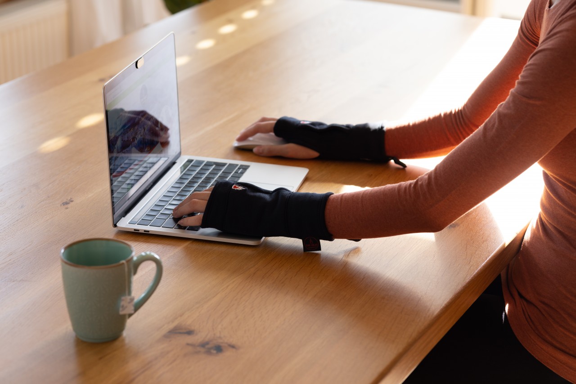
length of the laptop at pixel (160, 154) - 0.28 m
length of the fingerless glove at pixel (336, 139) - 0.21 m
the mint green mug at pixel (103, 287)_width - 0.11 m
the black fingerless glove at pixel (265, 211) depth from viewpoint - 1.27 m
